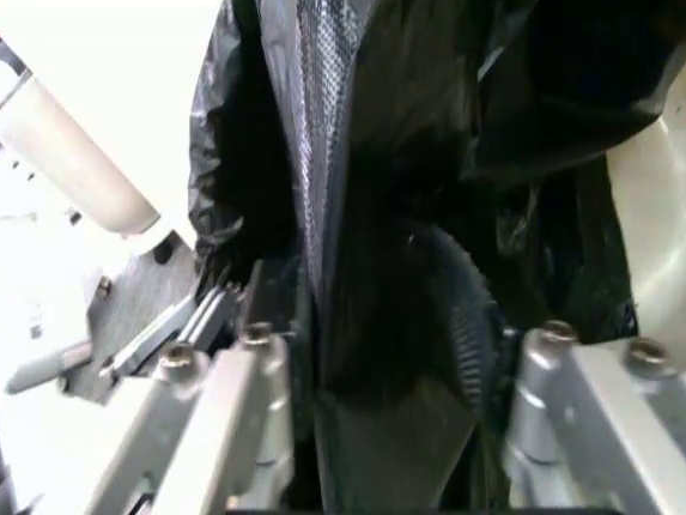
Now determine: point 108,31 or point 42,150, which is farther from the camera?
point 42,150
Depth of point 152,297 from the viewer? No need to be exact.
112 centimeters
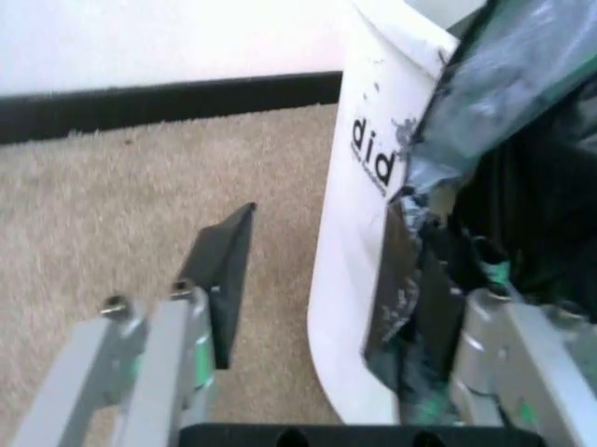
Now determine: point 271,372 or point 80,190, which is farther from the camera?
point 80,190
Depth of point 214,32 from the viewer? No need to be exact.
48 centimeters
